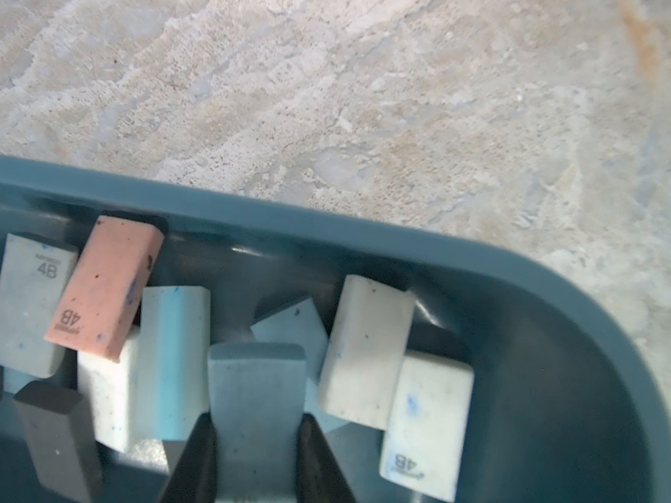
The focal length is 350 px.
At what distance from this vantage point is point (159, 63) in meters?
0.120

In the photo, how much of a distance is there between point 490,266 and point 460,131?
0.080 meters

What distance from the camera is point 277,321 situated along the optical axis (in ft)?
0.406

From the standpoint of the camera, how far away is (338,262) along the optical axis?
0.130m

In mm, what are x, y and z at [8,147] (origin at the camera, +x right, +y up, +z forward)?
(-131, 39, 113)

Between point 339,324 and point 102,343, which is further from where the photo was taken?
point 339,324

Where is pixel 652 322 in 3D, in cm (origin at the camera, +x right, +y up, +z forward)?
(11.2, -2.3, 15.7)

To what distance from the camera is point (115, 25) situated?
115mm

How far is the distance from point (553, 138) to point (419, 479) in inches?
4.88

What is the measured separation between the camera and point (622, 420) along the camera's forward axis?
8.6 cm

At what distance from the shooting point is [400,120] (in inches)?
5.34

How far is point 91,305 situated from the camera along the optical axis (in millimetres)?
100

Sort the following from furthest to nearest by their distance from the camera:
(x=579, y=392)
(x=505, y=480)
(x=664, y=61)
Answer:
(x=664, y=61), (x=505, y=480), (x=579, y=392)

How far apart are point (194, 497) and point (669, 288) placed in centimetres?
17.5

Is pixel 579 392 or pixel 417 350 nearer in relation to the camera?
pixel 579 392

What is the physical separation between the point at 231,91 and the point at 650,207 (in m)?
0.158

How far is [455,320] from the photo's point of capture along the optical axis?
136 millimetres

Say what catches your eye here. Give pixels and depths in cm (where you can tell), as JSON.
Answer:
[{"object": "box walls", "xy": [268, 216]}, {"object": "grey eraser", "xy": [255, 386], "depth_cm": 8.4}]
